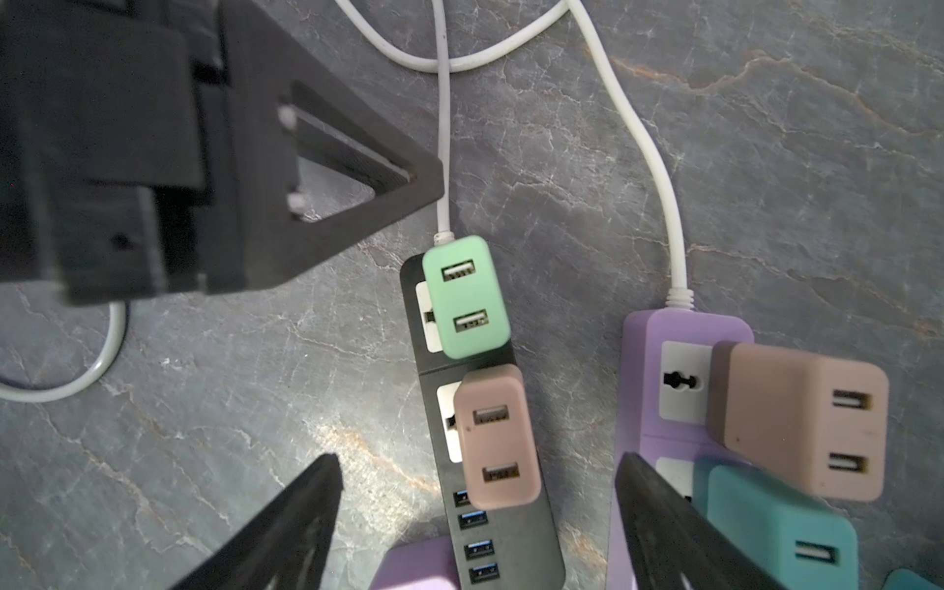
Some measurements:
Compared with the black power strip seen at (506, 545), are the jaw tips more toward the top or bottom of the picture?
Top
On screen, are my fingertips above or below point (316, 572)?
Above
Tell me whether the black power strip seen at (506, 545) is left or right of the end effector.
right
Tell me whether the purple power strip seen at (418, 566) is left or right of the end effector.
left
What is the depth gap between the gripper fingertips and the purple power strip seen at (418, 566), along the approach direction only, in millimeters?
26
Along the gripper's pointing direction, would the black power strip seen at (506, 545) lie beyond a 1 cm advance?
Yes
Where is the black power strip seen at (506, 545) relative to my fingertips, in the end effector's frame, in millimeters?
15 right / 82 down / 24 forward
